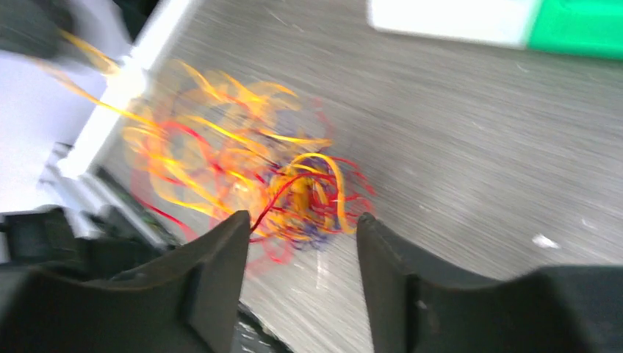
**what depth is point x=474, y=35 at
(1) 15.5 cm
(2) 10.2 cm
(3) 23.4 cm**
(3)

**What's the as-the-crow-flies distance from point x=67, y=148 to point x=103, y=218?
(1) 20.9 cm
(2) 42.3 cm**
(1)

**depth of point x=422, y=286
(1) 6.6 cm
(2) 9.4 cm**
(1)

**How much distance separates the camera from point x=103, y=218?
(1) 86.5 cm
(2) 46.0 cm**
(2)

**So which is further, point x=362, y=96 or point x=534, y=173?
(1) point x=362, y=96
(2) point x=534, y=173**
(1)

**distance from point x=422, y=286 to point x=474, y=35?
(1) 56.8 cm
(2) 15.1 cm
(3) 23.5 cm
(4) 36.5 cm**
(3)

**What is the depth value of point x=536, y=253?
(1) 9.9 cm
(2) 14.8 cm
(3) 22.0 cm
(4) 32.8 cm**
(3)

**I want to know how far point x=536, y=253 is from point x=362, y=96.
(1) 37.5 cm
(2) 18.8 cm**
(2)

